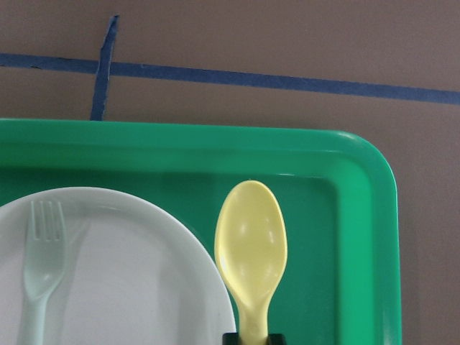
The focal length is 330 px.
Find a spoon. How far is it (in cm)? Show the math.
Location: (251, 248)
Edge pixels: (215, 262), (286, 262)
Size in the image = 286 - 215 = 71 px
Real size ≈ 3.2 cm
Depth = focal length * real size / size in the image = 330 * 3.2 / 71 = 14.9 cm
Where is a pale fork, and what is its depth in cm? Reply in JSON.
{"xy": [42, 266], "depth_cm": 20.1}
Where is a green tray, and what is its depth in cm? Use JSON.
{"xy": [359, 154], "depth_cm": 20.1}
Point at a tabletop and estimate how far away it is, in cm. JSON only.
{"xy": [251, 36], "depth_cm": 24.2}
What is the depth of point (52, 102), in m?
0.230
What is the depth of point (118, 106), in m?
0.232
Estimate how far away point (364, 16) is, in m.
0.249
